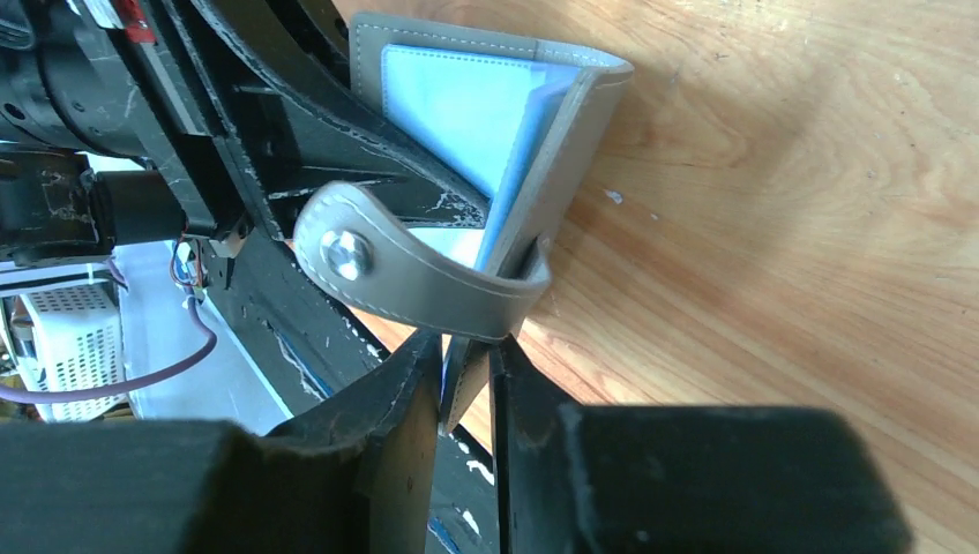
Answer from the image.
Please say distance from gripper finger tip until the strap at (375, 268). 5.9 centimeters.
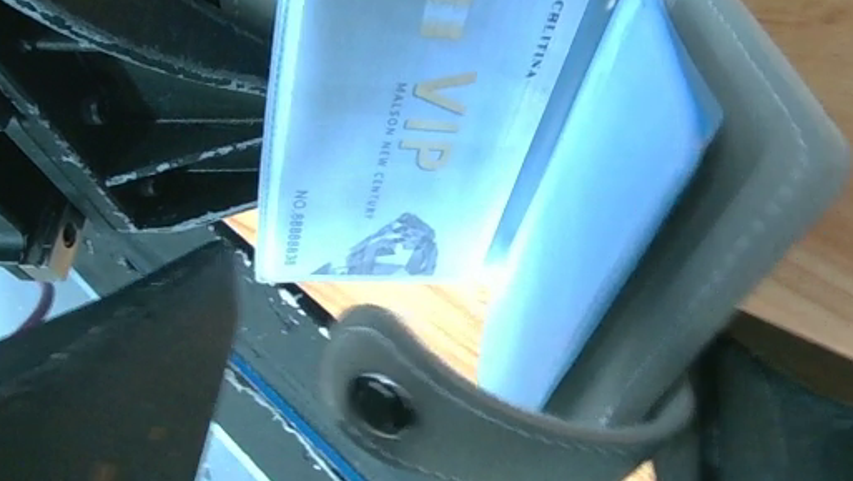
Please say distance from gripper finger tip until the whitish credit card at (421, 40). 4.7 centimeters.
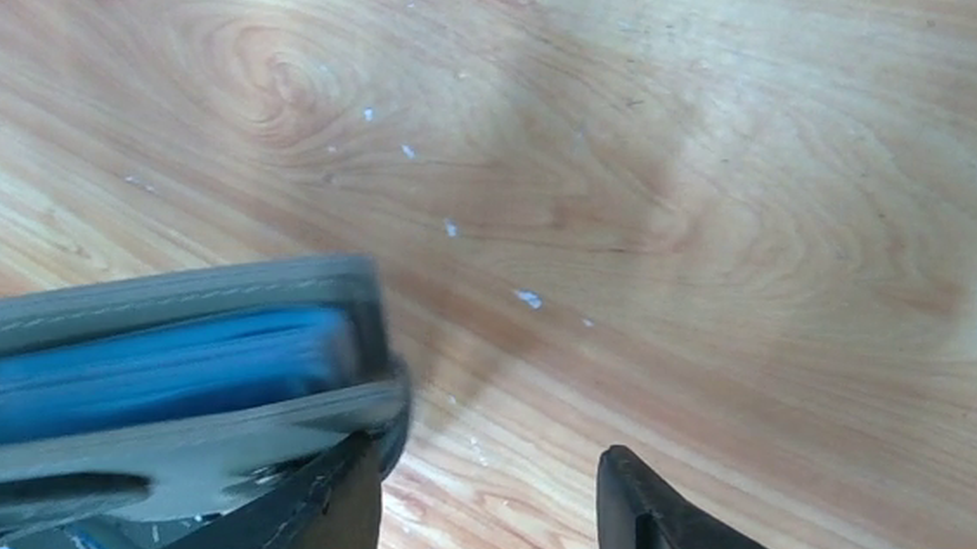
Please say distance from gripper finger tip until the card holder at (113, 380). 6.9 centimeters.
